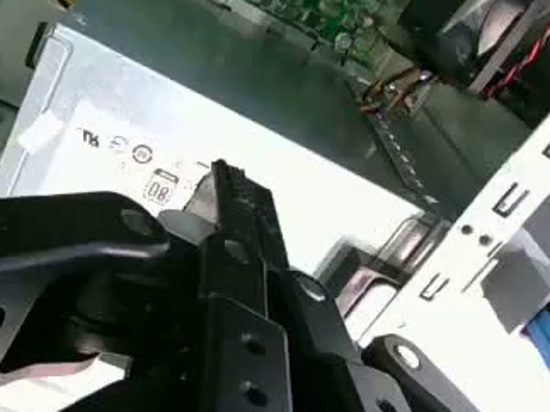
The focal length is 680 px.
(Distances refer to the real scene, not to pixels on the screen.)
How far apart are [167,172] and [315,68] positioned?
0.142m

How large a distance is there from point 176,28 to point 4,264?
19.2 cm

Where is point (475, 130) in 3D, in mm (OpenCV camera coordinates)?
(73, -28, 263)

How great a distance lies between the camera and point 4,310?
94mm

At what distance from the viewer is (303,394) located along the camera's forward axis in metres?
0.105

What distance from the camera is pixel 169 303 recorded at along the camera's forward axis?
115mm

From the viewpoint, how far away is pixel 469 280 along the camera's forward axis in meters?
0.232

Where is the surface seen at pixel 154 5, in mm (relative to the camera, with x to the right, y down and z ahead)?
(-49, -81, 275)

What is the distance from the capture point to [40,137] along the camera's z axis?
209 millimetres

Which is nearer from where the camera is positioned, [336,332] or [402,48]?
[336,332]

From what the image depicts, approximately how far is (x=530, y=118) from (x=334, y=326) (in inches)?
5.03

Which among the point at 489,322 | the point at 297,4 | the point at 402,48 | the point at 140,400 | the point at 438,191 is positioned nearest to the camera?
the point at 140,400

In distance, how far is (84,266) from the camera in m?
0.102

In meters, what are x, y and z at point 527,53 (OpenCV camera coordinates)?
(0.072, -0.044, 0.209)

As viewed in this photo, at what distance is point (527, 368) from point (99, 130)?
379 millimetres

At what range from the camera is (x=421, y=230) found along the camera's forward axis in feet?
0.775

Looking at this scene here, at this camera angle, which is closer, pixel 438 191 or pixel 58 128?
pixel 58 128

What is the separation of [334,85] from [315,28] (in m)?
0.038

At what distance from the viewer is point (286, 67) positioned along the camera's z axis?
311 mm

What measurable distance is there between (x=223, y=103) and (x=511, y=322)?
10.60 inches

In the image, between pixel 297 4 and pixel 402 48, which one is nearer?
pixel 402 48

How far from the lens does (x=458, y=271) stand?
23.1cm

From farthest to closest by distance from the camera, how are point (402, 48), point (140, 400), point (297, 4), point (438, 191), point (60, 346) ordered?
point (297, 4) → point (402, 48) → point (438, 191) → point (60, 346) → point (140, 400)
